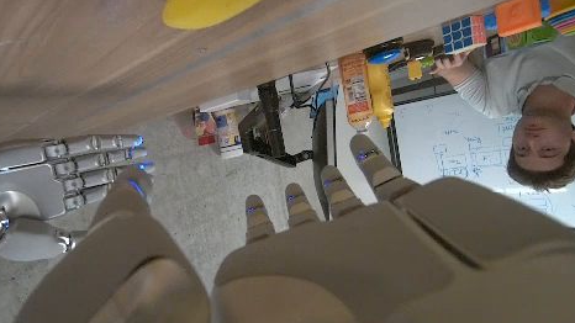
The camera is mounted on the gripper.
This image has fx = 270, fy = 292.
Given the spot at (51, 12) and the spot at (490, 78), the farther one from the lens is the spot at (490, 78).
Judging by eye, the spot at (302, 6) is 270 mm from the camera.
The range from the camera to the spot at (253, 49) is 361 mm.
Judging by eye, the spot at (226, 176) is 1357 mm from the camera.
